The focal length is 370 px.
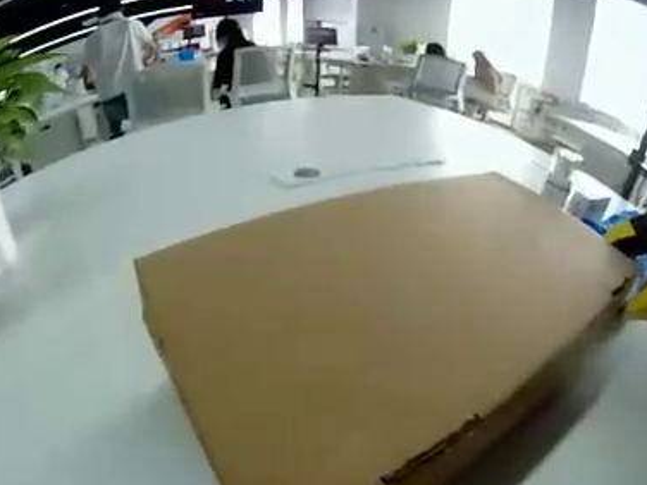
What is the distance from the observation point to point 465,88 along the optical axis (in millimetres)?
3744

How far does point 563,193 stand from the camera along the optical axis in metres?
0.342

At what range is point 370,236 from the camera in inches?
7.25

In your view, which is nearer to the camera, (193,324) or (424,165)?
(193,324)

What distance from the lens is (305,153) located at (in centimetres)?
59.1

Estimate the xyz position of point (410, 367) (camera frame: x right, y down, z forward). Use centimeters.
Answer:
(3.0, 4.1, 11.5)

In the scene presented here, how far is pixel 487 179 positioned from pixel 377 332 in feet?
0.664

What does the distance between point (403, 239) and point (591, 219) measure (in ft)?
1.221

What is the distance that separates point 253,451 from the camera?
3.47 inches

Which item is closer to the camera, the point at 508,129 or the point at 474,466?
the point at 474,466

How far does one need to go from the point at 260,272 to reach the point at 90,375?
17.2 cm

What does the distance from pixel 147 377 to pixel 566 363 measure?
10.01 inches

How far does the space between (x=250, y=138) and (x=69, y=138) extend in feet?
8.306

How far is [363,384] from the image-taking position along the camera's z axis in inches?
4.30

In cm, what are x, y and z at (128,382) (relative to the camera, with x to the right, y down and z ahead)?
(-13.6, 8.9, 21.2)

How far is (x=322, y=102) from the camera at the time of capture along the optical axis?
1.009 meters

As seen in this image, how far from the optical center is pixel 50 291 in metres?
0.301

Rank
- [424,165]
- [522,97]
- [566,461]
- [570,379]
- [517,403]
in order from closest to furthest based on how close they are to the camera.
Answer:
[517,403] < [566,461] < [570,379] < [424,165] < [522,97]

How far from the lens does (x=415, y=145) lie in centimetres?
66.8

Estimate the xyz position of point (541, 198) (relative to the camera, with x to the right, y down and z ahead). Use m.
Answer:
(0.174, -0.047, 0.260)

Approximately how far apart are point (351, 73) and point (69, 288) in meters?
3.901

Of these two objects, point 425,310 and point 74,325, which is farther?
point 74,325

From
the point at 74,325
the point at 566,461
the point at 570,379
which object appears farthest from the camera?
the point at 74,325
